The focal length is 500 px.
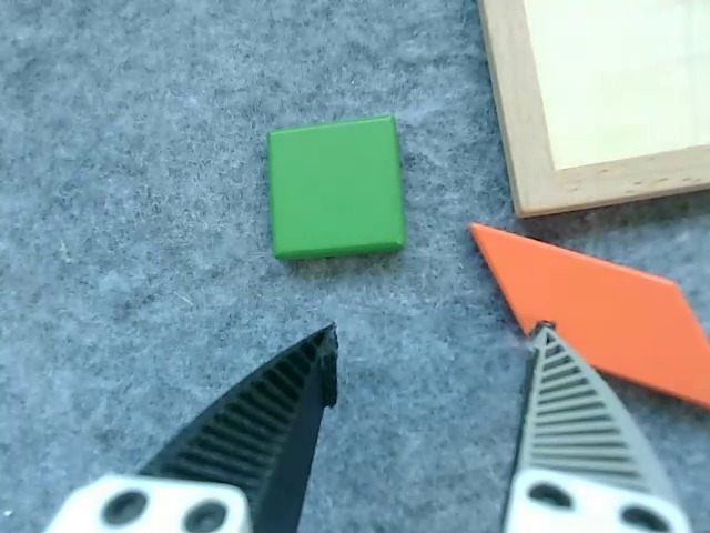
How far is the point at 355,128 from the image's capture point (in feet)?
0.42

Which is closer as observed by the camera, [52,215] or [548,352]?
[548,352]

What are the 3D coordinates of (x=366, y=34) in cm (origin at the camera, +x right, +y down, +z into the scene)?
(0.3, -6.4, 14.1)

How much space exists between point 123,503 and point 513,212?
10.7cm

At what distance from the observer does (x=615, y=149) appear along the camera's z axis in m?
0.12

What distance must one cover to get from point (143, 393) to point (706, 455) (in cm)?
14.5

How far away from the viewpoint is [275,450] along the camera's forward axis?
8.9 cm

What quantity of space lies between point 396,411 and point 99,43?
139 mm

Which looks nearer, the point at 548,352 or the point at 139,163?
the point at 548,352

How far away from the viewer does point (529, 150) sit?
0.406 feet

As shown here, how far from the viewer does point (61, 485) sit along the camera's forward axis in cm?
14.2

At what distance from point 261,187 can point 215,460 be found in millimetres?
78

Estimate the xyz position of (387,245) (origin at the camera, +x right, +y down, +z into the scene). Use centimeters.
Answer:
(0.8, -0.5, 12.6)

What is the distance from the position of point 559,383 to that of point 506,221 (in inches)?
1.78

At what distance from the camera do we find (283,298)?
0.451ft

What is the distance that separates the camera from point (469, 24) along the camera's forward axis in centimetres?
13.7

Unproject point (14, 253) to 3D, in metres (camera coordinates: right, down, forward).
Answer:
(-0.102, -0.003, 0.150)

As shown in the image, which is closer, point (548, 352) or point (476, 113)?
point (548, 352)

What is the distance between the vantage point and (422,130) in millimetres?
136

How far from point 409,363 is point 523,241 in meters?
0.04

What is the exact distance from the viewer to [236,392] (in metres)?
0.10
